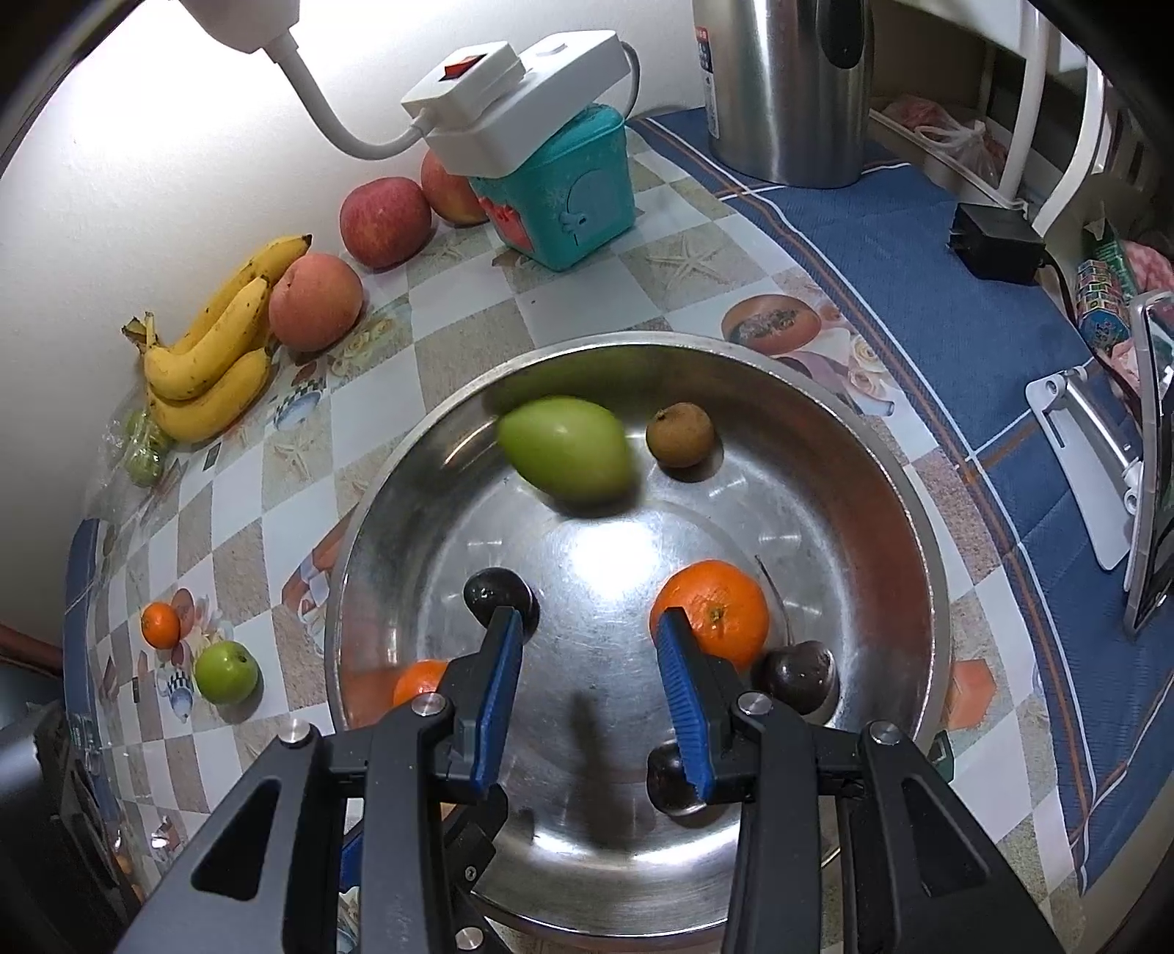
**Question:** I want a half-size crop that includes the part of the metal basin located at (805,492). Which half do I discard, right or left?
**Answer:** left

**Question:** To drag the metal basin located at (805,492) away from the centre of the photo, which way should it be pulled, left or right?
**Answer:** right

